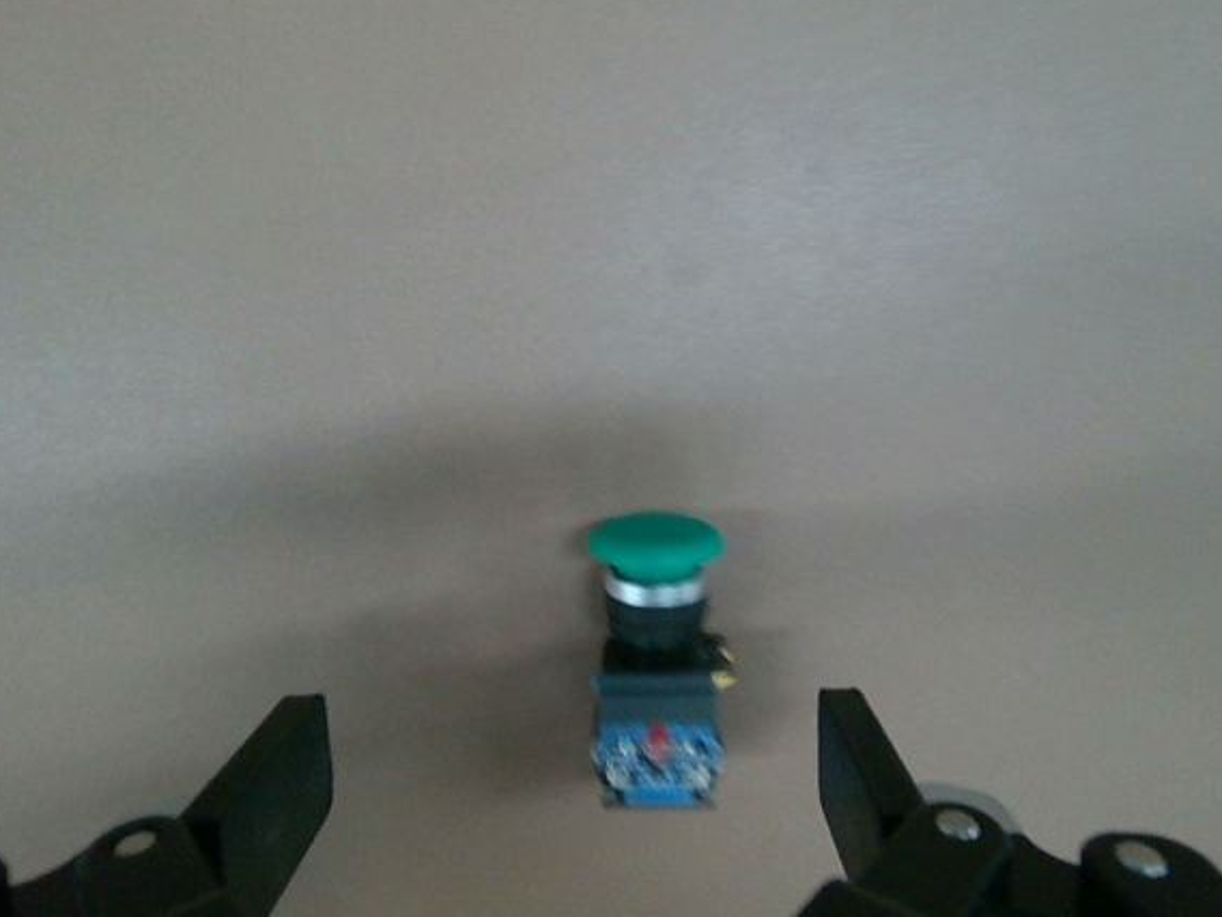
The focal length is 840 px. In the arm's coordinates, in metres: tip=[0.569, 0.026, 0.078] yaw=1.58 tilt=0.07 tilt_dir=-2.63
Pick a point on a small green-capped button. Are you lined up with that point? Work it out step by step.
Small green-capped button: at (657, 661)
Spot straight below the gripper: (600, 582)
Gap right in the image ≈ 0.017 m
Gap up in the image ≈ -0.016 m
Image right, in the arm's axes = (cos(yaw), sin(yaw)) = (cos(1.58), sin(1.58)) = (-0.009, 1.000)
Image up, in the arm's axes = (-sin(yaw), cos(yaw)) = (-1.000, -0.009)
Move = gap right × image right + gap up × image up = 0.017 × (-0.009, 1.000) + (-0.016) × (-1.000, -0.009) = (0.016, 0.017) m
New position = tip + move = (0.569, 0.026) + (0.016, 0.017) = (0.585, 0.043) m
Distance to move = √(0.016² + 0.017²) = 0.023 m
Lined up (within 0.02 m)? 0.023 ≥ 0.02, so no
